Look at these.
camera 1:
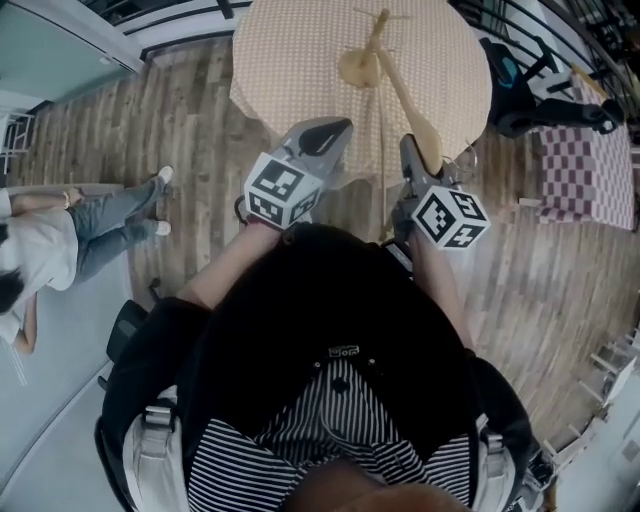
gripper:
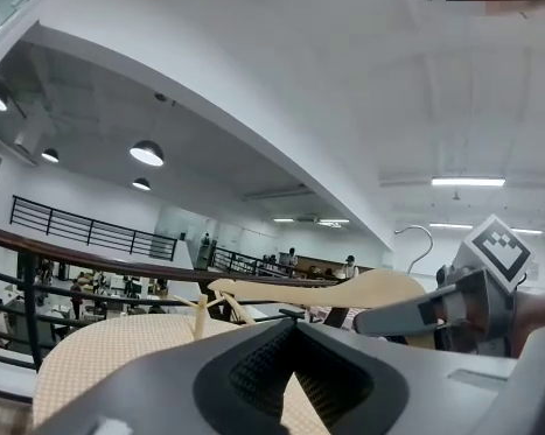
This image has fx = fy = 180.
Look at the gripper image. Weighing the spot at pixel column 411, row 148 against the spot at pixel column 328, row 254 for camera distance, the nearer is the spot at pixel column 411, row 148.
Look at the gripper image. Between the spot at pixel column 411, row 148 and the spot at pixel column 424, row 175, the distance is 1.02 meters.
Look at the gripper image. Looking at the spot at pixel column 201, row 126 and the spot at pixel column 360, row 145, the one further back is the spot at pixel column 201, row 126.
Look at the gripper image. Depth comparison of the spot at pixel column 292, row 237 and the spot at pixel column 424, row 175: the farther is the spot at pixel column 292, row 237.
